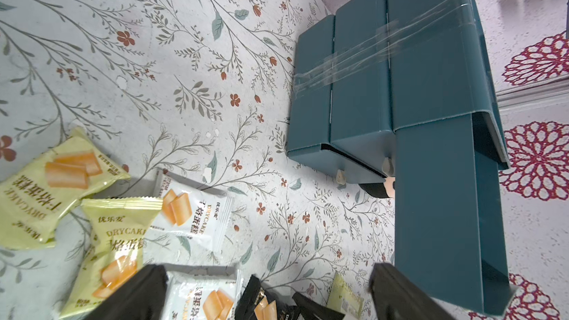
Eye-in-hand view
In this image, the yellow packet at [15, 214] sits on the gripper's left.
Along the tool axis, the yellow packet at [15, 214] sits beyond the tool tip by five centimetres.
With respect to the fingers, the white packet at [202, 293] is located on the left.
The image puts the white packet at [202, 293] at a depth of twenty-one centimetres.
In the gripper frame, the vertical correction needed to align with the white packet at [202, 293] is twelve centimetres down.
